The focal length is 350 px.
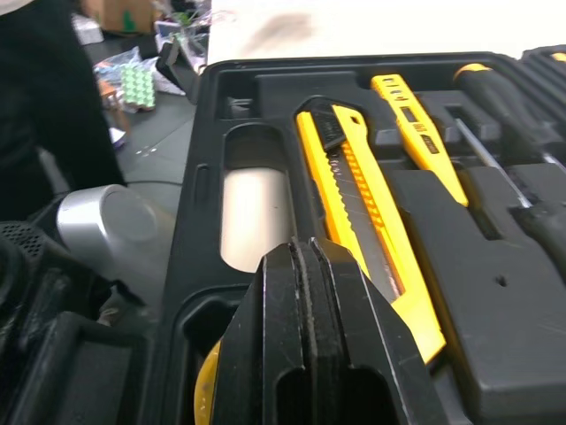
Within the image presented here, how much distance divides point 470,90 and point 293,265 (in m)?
0.17

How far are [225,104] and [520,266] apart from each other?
0.545 ft

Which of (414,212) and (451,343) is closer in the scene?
(451,343)

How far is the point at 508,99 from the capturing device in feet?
0.57

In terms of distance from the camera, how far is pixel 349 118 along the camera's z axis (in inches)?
6.77

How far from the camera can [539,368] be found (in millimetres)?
88

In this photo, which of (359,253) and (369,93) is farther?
(369,93)

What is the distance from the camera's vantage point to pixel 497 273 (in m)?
0.11

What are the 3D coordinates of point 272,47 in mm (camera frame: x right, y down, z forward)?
(-9, -141, 295)

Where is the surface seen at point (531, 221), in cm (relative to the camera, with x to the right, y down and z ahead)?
(8.9, 0.3, 12.3)

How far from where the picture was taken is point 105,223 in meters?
0.30

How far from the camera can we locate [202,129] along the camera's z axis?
0.16 meters

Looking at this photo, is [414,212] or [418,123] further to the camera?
[418,123]

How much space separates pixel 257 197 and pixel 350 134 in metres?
0.05

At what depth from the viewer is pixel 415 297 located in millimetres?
104

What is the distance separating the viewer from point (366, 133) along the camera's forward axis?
0.17 meters

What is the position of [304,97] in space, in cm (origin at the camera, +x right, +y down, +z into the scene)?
(1.2, -6.4, 19.3)

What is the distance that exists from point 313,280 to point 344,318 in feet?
0.04

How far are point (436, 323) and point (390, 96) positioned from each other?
0.426ft

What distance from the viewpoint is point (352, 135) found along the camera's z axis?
16.1 centimetres

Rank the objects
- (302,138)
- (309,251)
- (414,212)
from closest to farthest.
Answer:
1. (309,251)
2. (414,212)
3. (302,138)

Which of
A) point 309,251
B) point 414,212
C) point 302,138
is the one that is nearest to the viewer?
point 309,251

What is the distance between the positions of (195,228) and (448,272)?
3.33 inches
